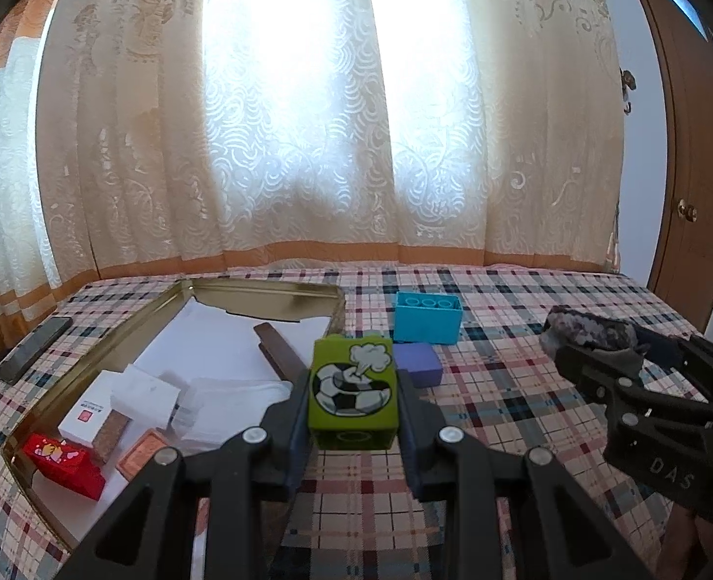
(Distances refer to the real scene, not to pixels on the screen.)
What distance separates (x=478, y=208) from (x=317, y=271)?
0.881 ft

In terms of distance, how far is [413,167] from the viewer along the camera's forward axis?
1.324 feet

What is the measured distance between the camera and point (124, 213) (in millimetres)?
402

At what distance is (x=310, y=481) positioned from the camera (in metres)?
0.153

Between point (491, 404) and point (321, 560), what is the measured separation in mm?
168

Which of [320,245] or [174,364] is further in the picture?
[320,245]

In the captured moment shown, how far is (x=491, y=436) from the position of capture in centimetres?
17.9

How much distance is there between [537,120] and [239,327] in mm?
513

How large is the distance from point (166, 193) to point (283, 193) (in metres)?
0.196

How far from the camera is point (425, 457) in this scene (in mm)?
70

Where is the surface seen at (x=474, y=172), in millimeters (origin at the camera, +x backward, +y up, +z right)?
(-396, 175, 174)

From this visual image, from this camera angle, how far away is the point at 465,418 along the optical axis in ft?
0.646

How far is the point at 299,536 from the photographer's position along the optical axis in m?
0.119

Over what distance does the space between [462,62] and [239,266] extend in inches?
18.37

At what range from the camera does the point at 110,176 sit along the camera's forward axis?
1.200 feet

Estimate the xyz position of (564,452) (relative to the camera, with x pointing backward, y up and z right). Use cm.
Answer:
(-15.4, -11.5, 15.1)

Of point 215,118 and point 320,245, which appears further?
point 320,245

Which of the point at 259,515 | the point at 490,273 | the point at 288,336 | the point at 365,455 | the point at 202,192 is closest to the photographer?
the point at 259,515

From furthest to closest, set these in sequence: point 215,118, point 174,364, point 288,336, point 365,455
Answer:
point 215,118 → point 288,336 → point 174,364 → point 365,455

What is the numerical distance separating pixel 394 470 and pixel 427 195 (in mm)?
371

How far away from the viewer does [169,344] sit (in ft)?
0.850

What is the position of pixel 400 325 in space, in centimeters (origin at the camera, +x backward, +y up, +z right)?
(-27.8, -3.3, 4.1)

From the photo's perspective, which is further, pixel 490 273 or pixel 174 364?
pixel 490 273
